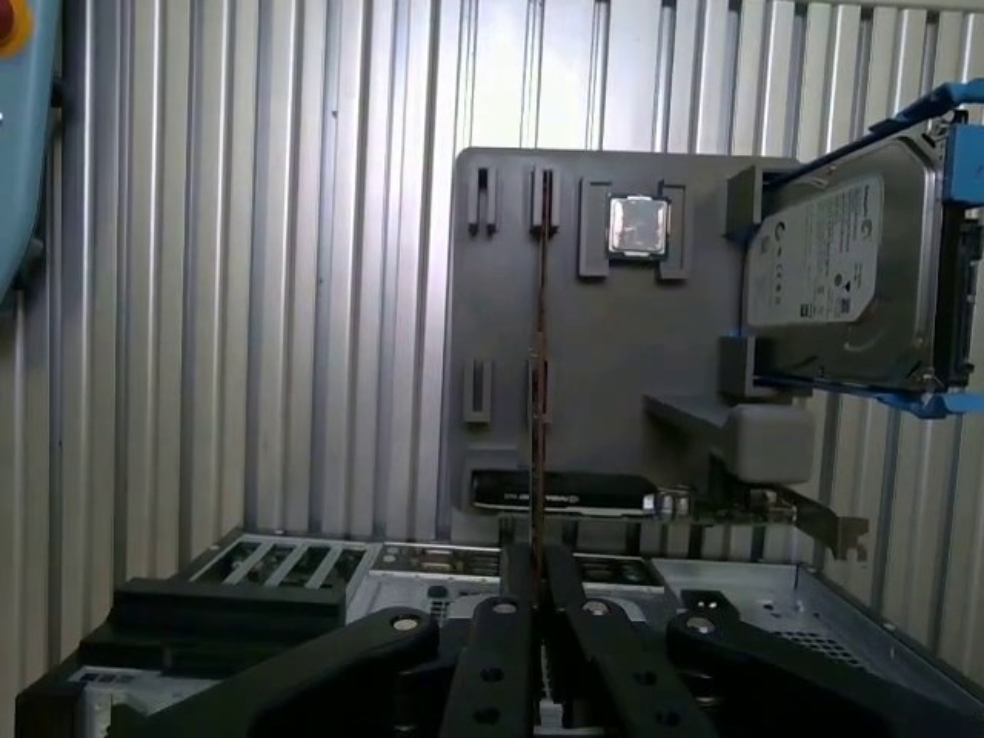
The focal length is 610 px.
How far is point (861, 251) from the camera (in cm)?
25.0
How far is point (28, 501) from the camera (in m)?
0.364
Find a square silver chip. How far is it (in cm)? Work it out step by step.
Position in the image: (637, 216)
Edges: (638, 196), (638, 259)
Span in pixels = 259 - 196 = 63 px
Physical span ≈ 3.5 cm
Distance = focal length · physical span / span in pixels = 610 · 3.5 / 63 = 33.9 cm
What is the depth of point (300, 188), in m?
0.355
